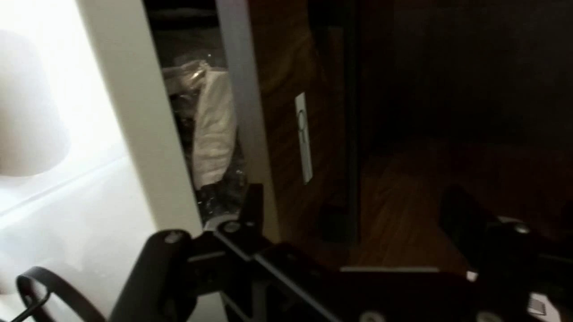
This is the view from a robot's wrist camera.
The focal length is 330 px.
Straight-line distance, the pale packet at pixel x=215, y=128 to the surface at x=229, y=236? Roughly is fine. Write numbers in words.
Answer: Seventeen centimetres
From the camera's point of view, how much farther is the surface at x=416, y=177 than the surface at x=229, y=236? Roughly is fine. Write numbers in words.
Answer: Fifty-seven centimetres
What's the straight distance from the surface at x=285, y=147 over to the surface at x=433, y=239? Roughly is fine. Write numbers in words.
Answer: Thirty-nine centimetres
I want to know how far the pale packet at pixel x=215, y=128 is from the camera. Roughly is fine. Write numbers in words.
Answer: Twenty-six centimetres
